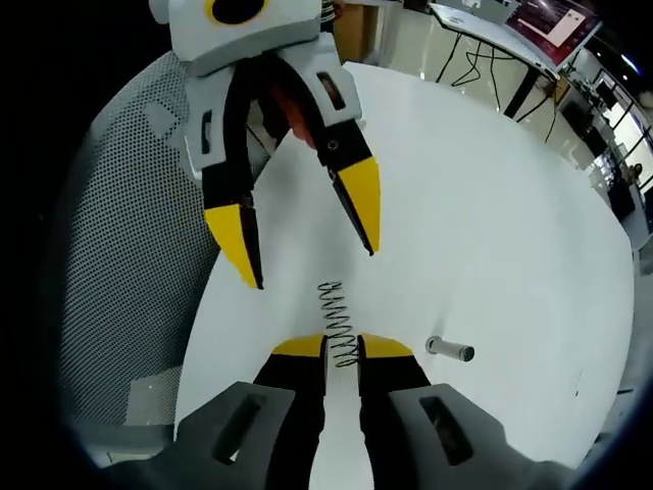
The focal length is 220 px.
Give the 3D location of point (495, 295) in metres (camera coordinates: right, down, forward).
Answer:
(0.171, 0.057, 0.180)

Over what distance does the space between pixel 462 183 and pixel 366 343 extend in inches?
8.86

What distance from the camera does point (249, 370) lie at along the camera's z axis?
0.161 m

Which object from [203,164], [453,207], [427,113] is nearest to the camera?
[203,164]

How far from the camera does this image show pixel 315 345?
95mm

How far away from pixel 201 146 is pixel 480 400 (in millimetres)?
315

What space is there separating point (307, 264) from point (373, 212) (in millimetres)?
101

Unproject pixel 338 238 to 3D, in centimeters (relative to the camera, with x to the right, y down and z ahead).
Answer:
(0.3, -0.3, 20.3)

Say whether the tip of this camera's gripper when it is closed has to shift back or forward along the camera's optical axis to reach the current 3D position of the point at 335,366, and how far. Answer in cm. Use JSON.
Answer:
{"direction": "forward", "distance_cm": 3.8}

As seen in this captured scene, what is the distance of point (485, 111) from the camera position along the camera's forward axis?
28.5 cm

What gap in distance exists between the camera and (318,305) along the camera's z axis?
0.183 meters

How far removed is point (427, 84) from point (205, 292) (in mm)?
481

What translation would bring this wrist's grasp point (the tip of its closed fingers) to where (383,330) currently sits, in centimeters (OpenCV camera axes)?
(3.8, 1.5, 4.9)

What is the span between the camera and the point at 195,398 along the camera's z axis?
14.5 cm

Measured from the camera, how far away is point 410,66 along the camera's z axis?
1.597 meters

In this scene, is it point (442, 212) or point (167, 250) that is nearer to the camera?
point (167, 250)

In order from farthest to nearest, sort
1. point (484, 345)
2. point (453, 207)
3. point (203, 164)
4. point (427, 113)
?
point (427, 113) > point (453, 207) > point (484, 345) > point (203, 164)

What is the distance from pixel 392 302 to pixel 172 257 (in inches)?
8.62

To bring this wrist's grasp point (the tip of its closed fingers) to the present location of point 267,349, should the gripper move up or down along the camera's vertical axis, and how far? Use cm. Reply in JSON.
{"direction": "down", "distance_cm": 3.4}

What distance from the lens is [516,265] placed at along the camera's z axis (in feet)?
0.621

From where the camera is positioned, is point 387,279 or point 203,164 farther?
point 387,279

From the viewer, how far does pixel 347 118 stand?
0.328 feet

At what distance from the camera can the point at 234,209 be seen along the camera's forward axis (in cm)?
10.3

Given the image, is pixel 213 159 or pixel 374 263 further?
pixel 374 263

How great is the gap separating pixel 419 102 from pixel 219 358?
1.432ft

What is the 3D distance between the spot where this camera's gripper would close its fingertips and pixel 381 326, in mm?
63

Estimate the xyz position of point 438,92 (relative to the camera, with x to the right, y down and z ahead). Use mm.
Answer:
(190, -277, 296)
